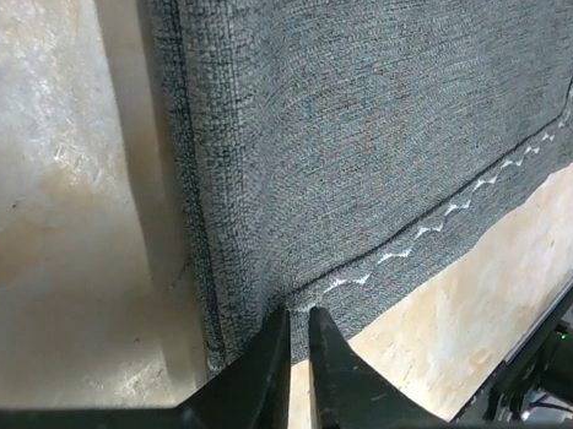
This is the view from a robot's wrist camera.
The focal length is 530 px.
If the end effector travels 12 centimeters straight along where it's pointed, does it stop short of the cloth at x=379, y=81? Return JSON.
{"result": false}

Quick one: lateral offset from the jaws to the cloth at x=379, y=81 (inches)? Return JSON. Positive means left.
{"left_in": -0.9}

